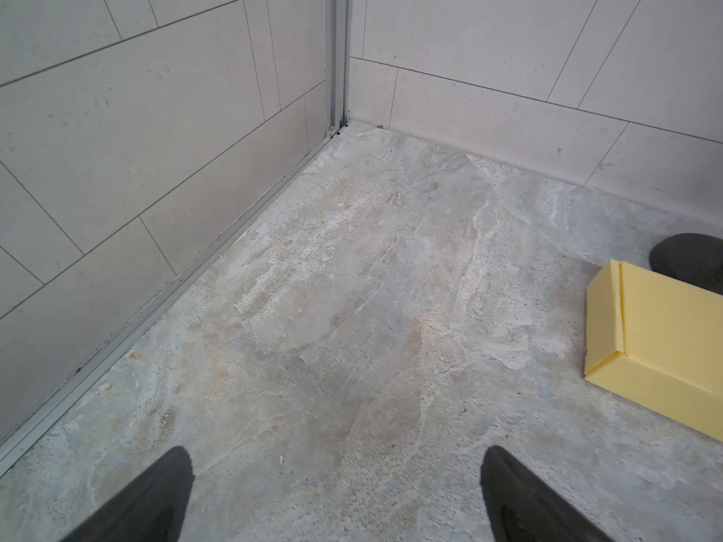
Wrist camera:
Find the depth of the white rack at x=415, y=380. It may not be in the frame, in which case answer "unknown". unknown
Where in the image do you see a yellow box, and how far from the camera (in centimetres)? It may not be in the frame, in which case answer "unknown". x=690, y=357, 25.0 cm
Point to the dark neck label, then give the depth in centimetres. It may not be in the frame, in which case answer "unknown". unknown
